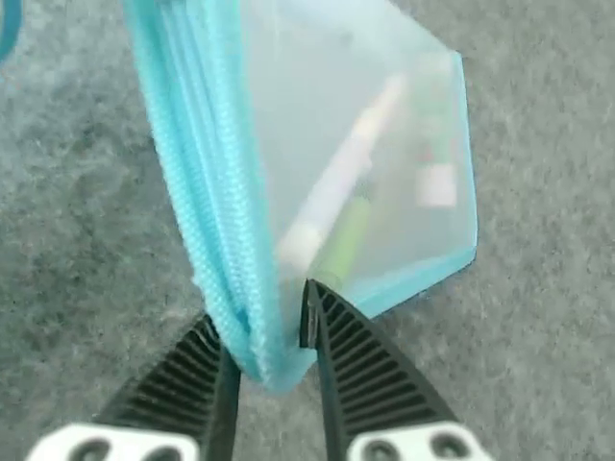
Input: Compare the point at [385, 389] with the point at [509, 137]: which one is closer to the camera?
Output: The point at [385, 389]
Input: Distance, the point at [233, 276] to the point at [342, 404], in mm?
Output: 40mm
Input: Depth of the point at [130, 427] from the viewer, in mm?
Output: 74mm
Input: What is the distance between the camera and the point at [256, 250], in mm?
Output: 105mm
